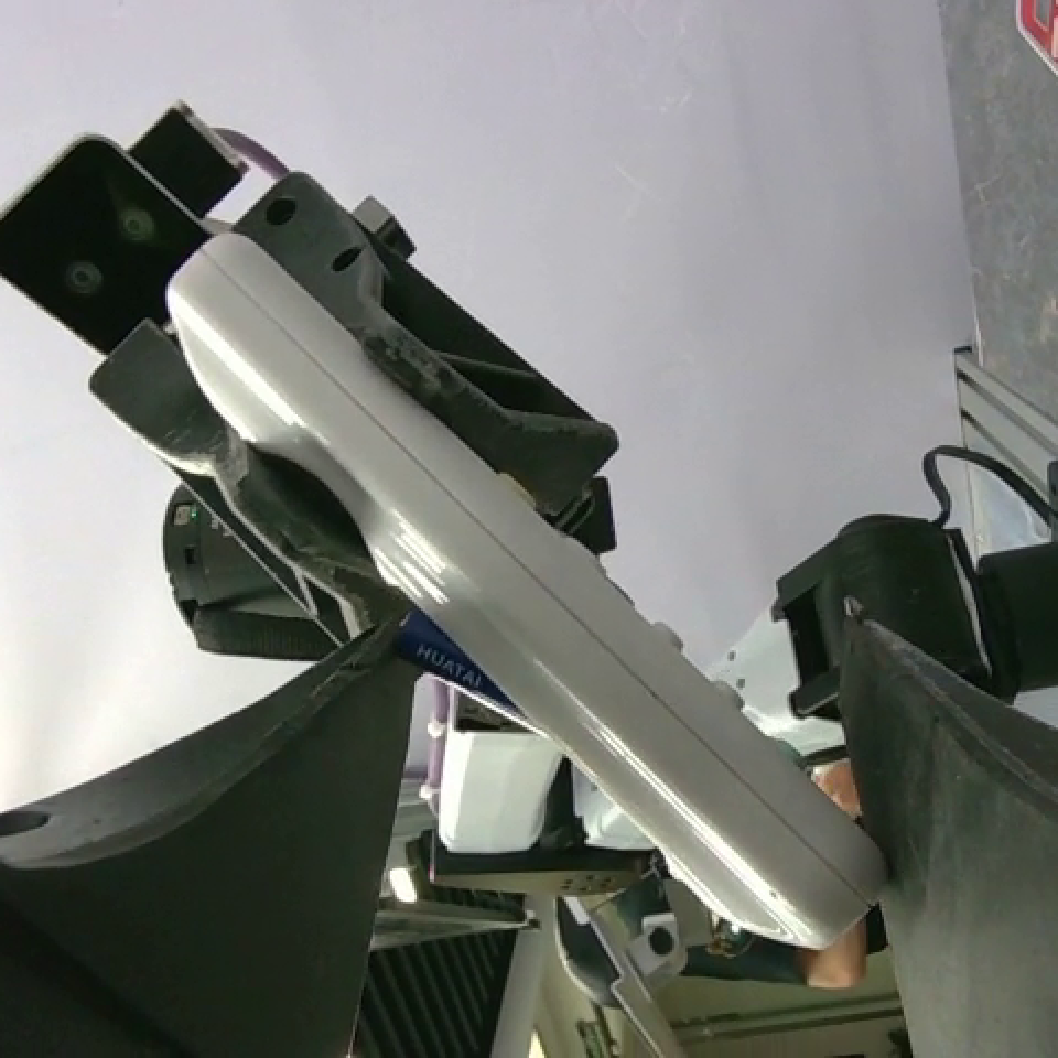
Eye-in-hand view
**Give me the longest visible dimension of the white plastic remote at x=772, y=854. Tell me briefly.**
About 0.125 m.

